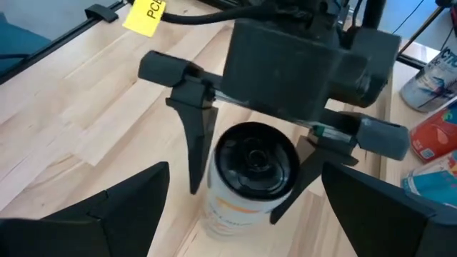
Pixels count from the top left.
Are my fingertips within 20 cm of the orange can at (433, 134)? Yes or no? no
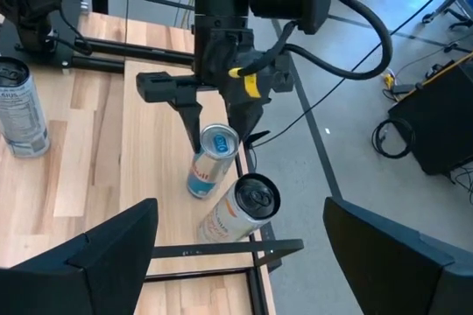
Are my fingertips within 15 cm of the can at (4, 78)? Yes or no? no
